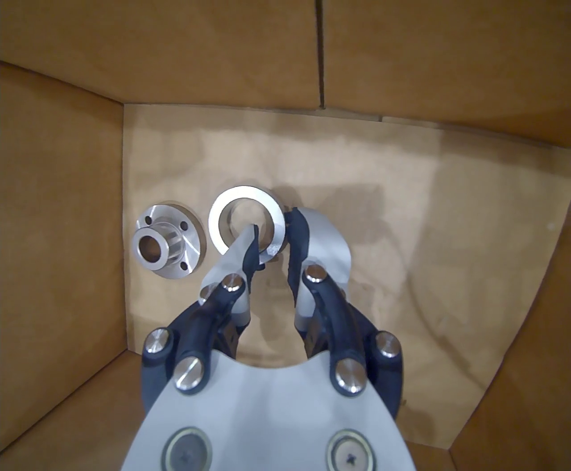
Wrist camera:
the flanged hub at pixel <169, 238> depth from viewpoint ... 14.1 cm
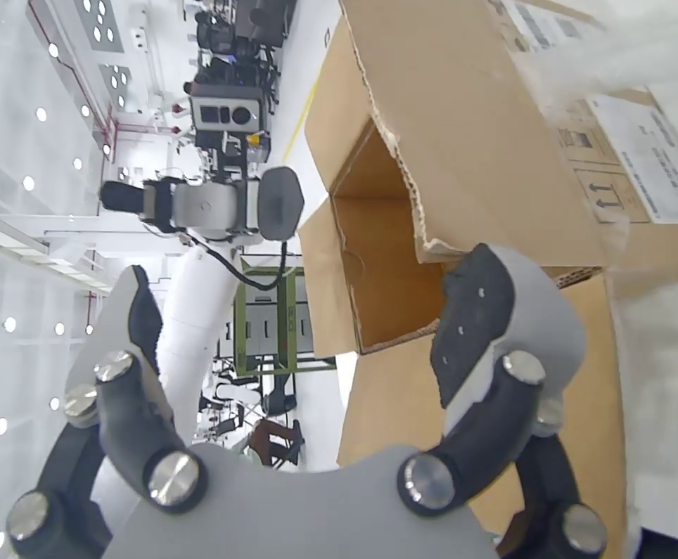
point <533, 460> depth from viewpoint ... 8.0 cm
